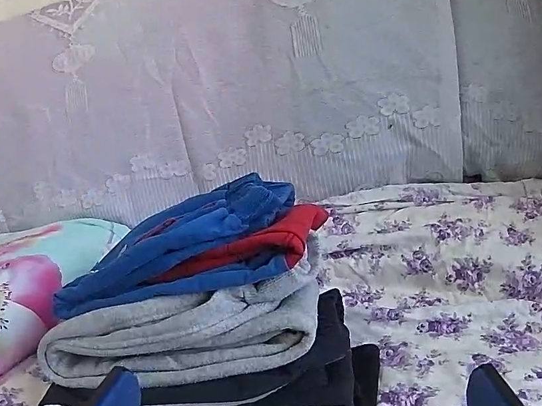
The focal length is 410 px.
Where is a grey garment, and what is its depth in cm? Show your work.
Position in the image: (252, 327)
Edge pixels: (175, 295), (203, 380)
Size in the image = sqrt((203 - 175)^2 + (380 - 295)^2) = 89 px
Real size ≈ 6.7 cm
Distance = focal length * real size / size in the image = 410 * 6.7 / 89 = 30.9 cm
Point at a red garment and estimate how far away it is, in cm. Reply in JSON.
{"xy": [285, 237], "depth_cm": 29.3}
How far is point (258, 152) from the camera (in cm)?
67.5
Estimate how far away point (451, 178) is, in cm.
65.1
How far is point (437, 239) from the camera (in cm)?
55.9
